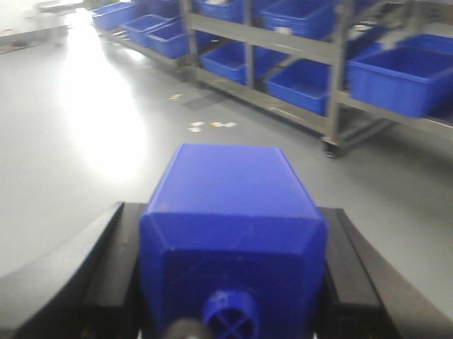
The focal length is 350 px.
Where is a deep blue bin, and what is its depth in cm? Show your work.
Pixel: (233, 229)
Opposite edges: (140, 239), (325, 244)
Span in the image = sqrt((325 - 140)^2 + (244 - 239)^2) = 185 px
Real span ≈ 4.2 cm
Distance = focal length * real span / span in the image = 350 * 4.2 / 185 = 7.9 cm
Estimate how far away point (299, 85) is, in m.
2.205
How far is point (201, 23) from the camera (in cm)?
245.9
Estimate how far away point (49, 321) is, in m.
0.063
